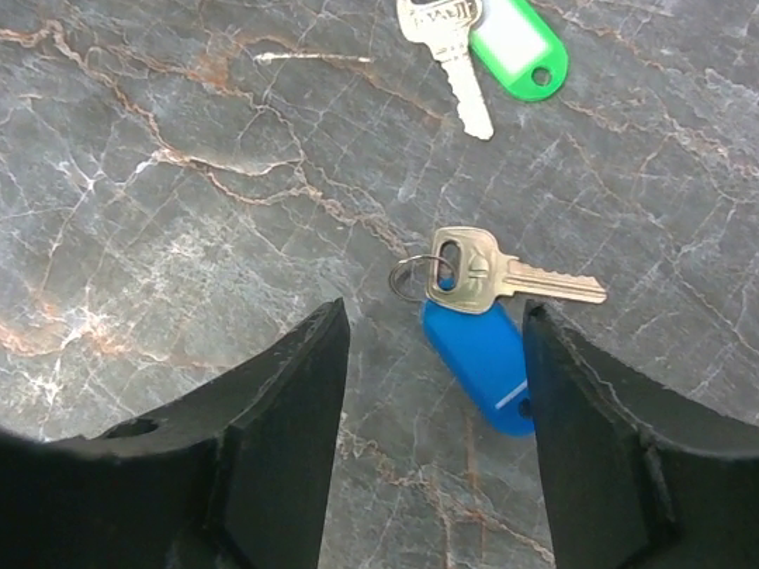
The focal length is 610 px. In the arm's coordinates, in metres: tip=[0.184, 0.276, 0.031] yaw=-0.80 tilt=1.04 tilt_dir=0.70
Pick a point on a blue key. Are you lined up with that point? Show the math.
Blue key: pixel (475, 339)
Where the gripper would land if lowered straight down: (427, 317)
Gap right in the image: about 0.014 m
Gap up in the image: about -0.006 m
Image right, in the arm's axes = (cos(yaw), sin(yaw)) = (cos(-0.80), sin(-0.80)) = (0.697, -0.717)
Image up, in the arm's axes = (-sin(yaw), cos(yaw)) = (0.717, 0.697)
Move = gap right * image right + gap up * image up = 0.014 * (0.697, -0.717) + (-0.006) * (0.717, 0.697) = (0.005, -0.014) m
Target = tip + move = (0.184, 0.276) + (0.005, -0.014) = (0.189, 0.262) m
Distance to move = sqrt(0.005^2 + (-0.014)^2) = 0.015 m
Lined up (within 0.02 m)? 0.015 < 0.02, so yes
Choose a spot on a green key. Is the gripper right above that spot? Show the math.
Green key: pixel (516, 44)
Where the gripper would land if lowered straight down: (427, 317)
Gap right in the image: about 0.026 m
Gap up in the image: about 0.080 m
Image right, in the arm's axes = (cos(yaw), sin(yaw)) = (cos(-0.80), sin(-0.80)) = (0.697, -0.717)
Image up, in the arm's axes = (-sin(yaw), cos(yaw)) = (0.717, 0.697)
Move = gap right * image right + gap up * image up = 0.026 * (0.697, -0.717) + 0.080 * (0.717, 0.697) = (0.075, 0.037) m
Target = tip + move = (0.184, 0.276) + (0.075, 0.037) = (0.259, 0.313) m
Distance to move = sqrt(0.075^2 + 0.037^2) = 0.084 m
Lined up (within 0.02 m)? 0.084 >= 0.02, so no
